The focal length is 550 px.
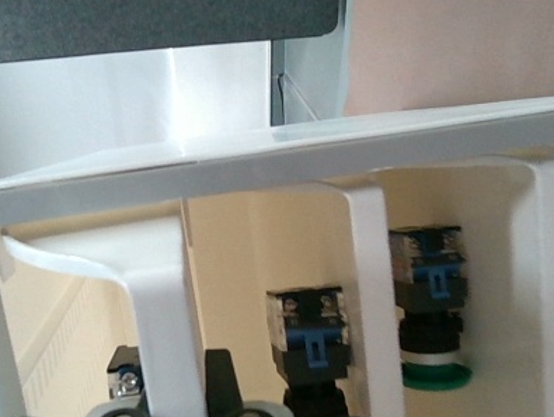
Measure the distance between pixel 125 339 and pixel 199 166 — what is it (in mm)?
214

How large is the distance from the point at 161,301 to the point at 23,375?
3.73 inches

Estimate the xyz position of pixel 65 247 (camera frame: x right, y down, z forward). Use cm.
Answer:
(-6.2, 1.1, 15.4)

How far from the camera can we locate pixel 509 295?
233mm

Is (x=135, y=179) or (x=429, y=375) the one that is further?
(x=429, y=375)

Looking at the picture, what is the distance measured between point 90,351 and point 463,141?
0.713 ft

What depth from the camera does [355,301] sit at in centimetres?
20.5

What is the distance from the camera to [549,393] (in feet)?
0.70

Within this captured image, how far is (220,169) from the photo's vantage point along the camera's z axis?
16.4cm

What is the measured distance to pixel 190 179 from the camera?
0.16 meters

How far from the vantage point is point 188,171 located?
163mm

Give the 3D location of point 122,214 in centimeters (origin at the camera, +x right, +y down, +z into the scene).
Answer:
(-4.9, 0.2, 16.9)

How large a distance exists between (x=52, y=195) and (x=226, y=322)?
23.1cm

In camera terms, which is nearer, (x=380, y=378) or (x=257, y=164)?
(x=257, y=164)

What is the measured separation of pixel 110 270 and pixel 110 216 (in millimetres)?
39

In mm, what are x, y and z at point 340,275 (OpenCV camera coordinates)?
(26, 28, 229)

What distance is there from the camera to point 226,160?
0.16 metres

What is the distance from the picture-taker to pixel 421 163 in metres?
0.18

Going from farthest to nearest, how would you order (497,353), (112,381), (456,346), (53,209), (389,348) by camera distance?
(456,346) → (497,353) → (112,381) → (389,348) → (53,209)

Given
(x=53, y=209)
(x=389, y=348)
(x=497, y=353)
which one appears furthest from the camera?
(x=497, y=353)

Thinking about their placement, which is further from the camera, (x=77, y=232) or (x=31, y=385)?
(x=31, y=385)

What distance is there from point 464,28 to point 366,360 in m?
0.30

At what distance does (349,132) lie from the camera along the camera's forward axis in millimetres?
187
